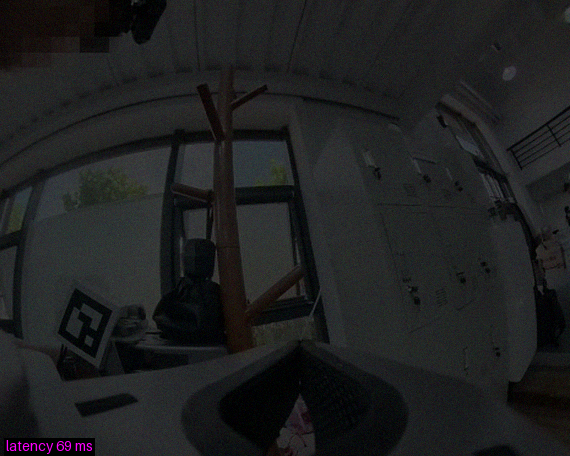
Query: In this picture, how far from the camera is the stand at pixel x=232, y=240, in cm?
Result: Approx. 24.5 cm
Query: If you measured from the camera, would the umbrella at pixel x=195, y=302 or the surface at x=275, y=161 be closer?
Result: The umbrella at pixel x=195, y=302
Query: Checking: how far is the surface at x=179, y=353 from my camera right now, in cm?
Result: Approx. 14.4 cm
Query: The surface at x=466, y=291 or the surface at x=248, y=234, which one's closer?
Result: The surface at x=466, y=291
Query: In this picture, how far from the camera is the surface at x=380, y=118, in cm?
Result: Approx. 161.7 cm
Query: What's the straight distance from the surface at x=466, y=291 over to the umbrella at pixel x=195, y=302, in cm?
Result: Approx. 93.4 cm
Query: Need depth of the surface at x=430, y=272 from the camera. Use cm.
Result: Approx. 53.5 cm
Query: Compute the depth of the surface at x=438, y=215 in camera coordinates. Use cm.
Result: Approx. 64.4 cm
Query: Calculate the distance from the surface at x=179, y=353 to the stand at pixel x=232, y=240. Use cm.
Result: Approx. 14.7 cm
